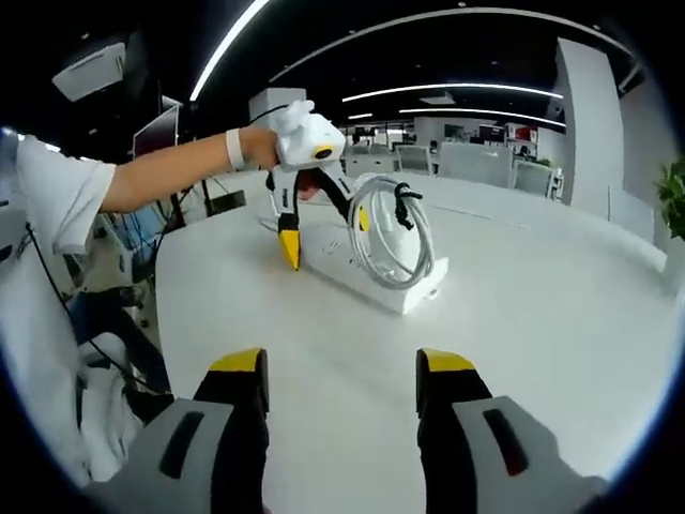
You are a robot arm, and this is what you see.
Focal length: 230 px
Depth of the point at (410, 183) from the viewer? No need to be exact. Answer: It's roughly 78 cm from the lens.
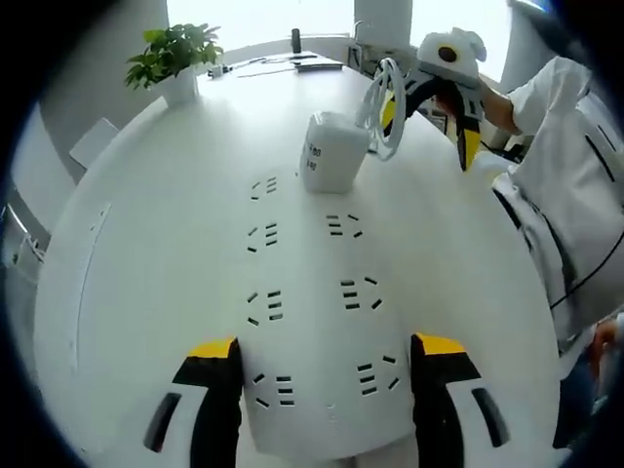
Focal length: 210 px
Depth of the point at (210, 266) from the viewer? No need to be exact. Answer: It's roughly 15 cm from the lens.
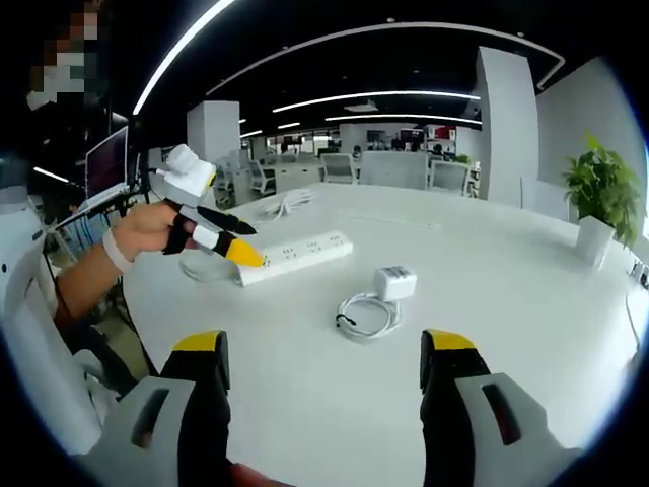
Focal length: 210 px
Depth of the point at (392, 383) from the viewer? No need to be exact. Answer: It's roughly 16 cm from the lens.
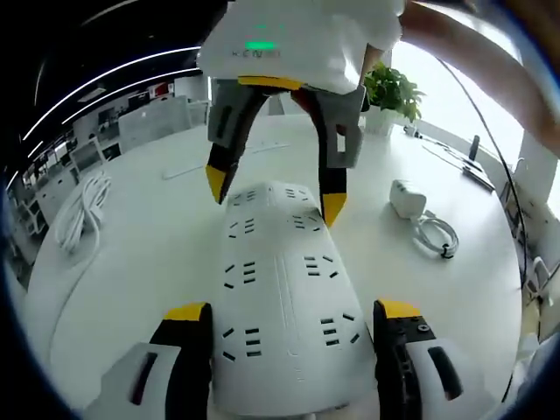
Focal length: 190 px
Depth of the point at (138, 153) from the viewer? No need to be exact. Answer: It's roughly 48 cm from the lens.
